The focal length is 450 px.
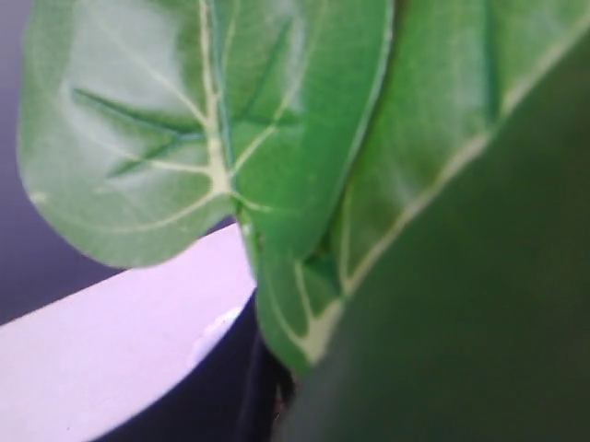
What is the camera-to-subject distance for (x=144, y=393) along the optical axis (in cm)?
42.5

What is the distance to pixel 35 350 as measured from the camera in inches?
17.50

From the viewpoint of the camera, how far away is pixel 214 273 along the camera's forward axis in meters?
0.55

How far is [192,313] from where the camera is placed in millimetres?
497

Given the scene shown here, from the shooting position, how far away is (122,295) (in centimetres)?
50.6

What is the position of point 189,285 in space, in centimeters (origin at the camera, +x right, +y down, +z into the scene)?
(-12.0, 9.9, 52.6)

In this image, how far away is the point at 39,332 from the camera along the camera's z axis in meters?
0.46

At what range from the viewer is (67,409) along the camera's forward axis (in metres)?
0.41

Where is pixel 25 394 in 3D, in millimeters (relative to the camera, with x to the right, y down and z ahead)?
(-240, 174, 411)

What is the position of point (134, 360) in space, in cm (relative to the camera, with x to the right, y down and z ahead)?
(-15.6, 15.7, 44.8)

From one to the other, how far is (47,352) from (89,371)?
0.160 feet

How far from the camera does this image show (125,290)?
511 mm

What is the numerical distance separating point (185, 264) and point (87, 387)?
0.17m

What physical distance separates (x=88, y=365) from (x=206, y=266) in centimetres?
16.5

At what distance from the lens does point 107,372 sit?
17.16 inches
